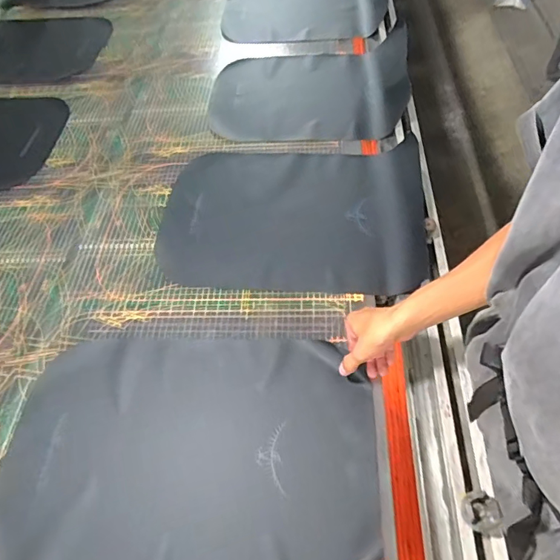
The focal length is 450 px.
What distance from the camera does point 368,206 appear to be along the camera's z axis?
0.83m

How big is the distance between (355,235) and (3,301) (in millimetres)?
627

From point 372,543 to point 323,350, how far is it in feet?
0.78

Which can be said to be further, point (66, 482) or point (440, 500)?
point (66, 482)

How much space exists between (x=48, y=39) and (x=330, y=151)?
97.9 centimetres

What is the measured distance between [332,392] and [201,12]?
1145 mm

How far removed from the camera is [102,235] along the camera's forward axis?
847 mm

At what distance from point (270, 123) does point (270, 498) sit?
0.75 m

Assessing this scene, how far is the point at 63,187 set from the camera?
3.006ft

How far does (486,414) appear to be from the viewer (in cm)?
51.5

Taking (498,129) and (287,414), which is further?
(498,129)

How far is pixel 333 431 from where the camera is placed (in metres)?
0.64

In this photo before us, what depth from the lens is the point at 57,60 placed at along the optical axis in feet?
4.19

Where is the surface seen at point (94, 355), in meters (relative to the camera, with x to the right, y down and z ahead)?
(-0.289, 0.111, 0.735)

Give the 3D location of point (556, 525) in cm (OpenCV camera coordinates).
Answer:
(25.2, 21.9, 43.0)

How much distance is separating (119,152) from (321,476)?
74.3 centimetres

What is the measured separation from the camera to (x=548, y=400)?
0.36 meters

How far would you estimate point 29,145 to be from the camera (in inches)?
40.03

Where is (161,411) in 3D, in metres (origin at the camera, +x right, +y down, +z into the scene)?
(-0.174, 0.189, 0.707)

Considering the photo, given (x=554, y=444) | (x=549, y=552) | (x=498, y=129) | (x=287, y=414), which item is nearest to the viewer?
(x=554, y=444)

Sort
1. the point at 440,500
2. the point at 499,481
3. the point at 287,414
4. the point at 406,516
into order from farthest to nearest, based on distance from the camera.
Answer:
1. the point at 406,516
2. the point at 287,414
3. the point at 440,500
4. the point at 499,481

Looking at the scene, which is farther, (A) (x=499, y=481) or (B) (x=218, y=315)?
(B) (x=218, y=315)

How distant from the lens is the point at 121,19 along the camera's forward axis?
4.041 ft
